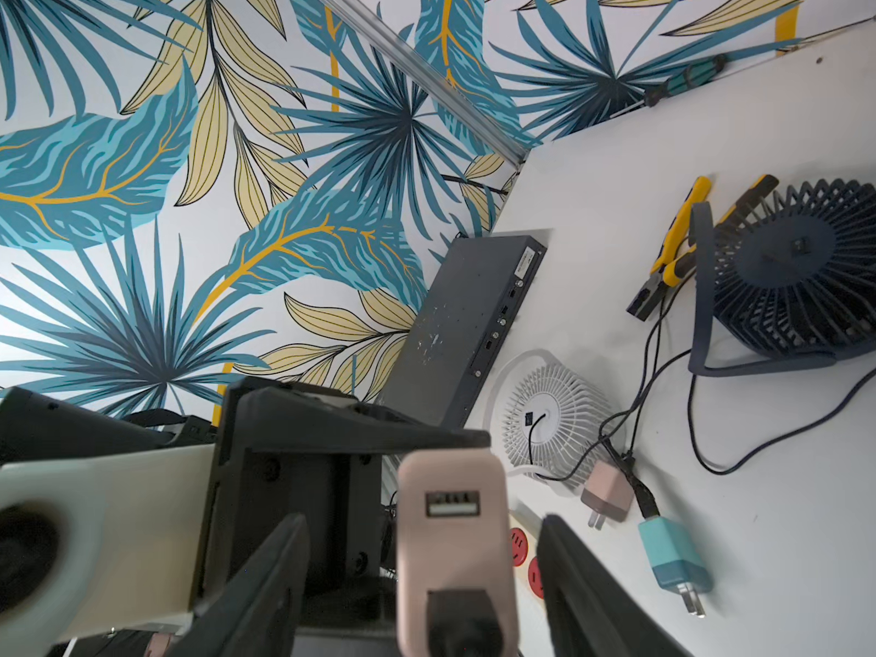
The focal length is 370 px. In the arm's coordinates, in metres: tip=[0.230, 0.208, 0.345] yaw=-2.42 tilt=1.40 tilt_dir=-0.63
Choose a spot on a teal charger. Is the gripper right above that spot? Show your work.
Teal charger: pixel (671, 560)
Going straight down, the gripper lands: below the image
Offset right in the image ≈ -0.056 m
Offset up in the image ≈ 0.063 m
Image right, in the arm's axes = (cos(yaw), sin(yaw)) = (cos(-2.42), sin(-2.42)) = (-0.751, -0.661)
Image up, in the arm's axes = (-sin(yaw), cos(yaw)) = (0.661, -0.751)
Move = offset right × image right + offset up × image up = -0.056 × (-0.751, -0.661) + 0.063 × (0.661, -0.751) = (0.084, -0.010) m
Goal = tip + move = (0.230, 0.208) + (0.084, -0.010) = (0.314, 0.198) m
Length of the move = √(0.084² + (-0.010)²) = 0.085 m
Lined up (within 0.02 m)? 0.085 ≥ 0.02, so no
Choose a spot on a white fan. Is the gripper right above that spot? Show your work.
White fan: pixel (550, 421)
Going straight down, the gripper lands: below the image
Offset right in the image ≈ -0.114 m
Offset up in the image ≈ 0.203 m
Image right, in the arm's axes = (cos(yaw), sin(yaw)) = (cos(-2.42), sin(-2.42)) = (-0.751, -0.661)
Image up, in the arm's axes = (-sin(yaw), cos(yaw)) = (0.661, -0.751)
Move = offset right × image right + offset up × image up = -0.114 × (-0.751, -0.661) + 0.203 × (0.661, -0.751) = (0.220, -0.077) m
Goal = tip + move = (0.230, 0.208) + (0.220, -0.077) = (0.450, 0.131) m
Length of the move = √(0.220² + (-0.077)²) = 0.233 m
Lined up (within 0.02 m)? 0.233 ≥ 0.02, so no
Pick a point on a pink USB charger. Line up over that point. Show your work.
Pink USB charger: pixel (449, 540)
Going straight down, the gripper lands: below the image
Offset right in the image ≈ 0.015 m
Offset up in the image ≈ -0.007 m (as if seen from straight overhead; perspective puts the point's pixel above the landing spot)
Image right, in the arm's axes = (cos(yaw), sin(yaw)) = (cos(-2.42), sin(-2.42)) = (-0.751, -0.661)
Image up, in the arm's axes = (-sin(yaw), cos(yaw)) = (0.661, -0.751)
Move = offset right × image right + offset up × image up = 0.015 × (-0.751, -0.661) + (-0.007) × (0.661, -0.751) = (-0.016, -0.005) m
Goal = tip + move = (0.230, 0.208) + (-0.016, -0.005) = (0.214, 0.203) m
Length of the move = √((-0.016)² + (-0.005)²) = 0.017 m
Lined up before moving (within 0.02 m)? 0.017 < 0.02, so yes
